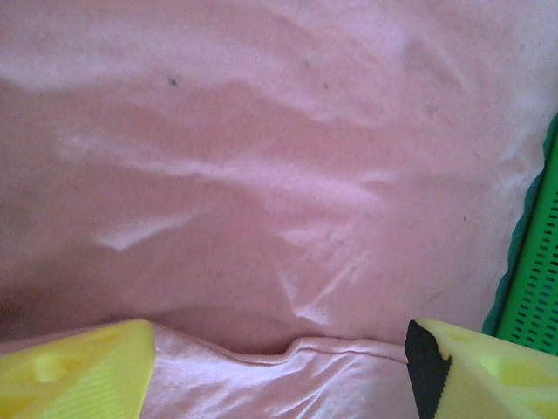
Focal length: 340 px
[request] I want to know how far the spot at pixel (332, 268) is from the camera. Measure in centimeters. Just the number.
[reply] 18.1
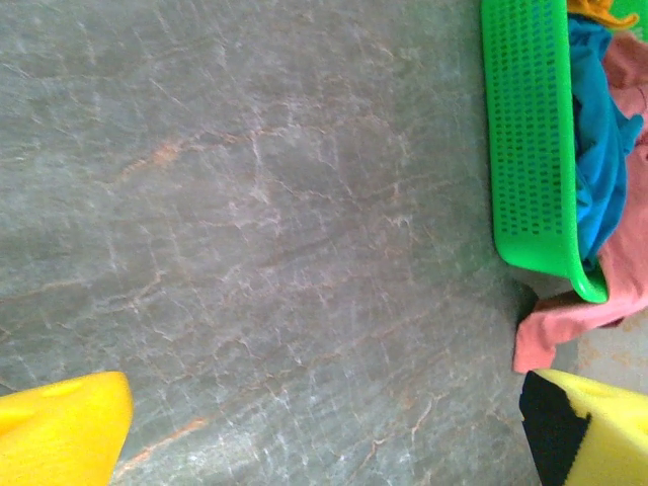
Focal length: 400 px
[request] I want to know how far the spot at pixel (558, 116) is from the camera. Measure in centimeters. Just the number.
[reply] 34.0
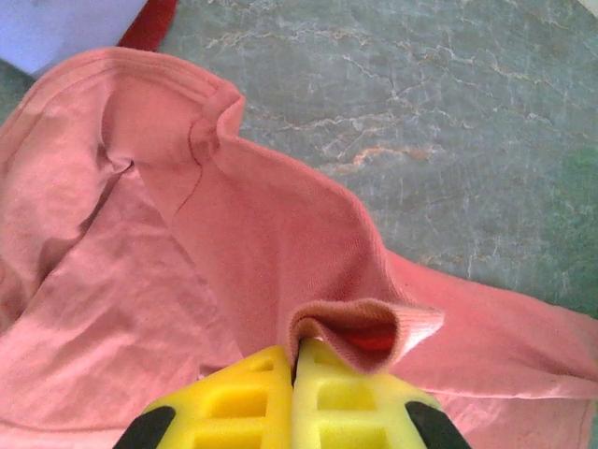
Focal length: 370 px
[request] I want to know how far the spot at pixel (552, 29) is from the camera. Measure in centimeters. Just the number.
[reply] 39.5
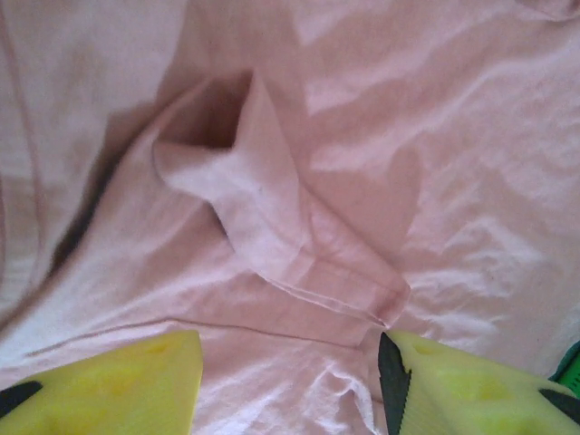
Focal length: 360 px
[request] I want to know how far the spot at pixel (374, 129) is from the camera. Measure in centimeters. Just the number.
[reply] 19.6
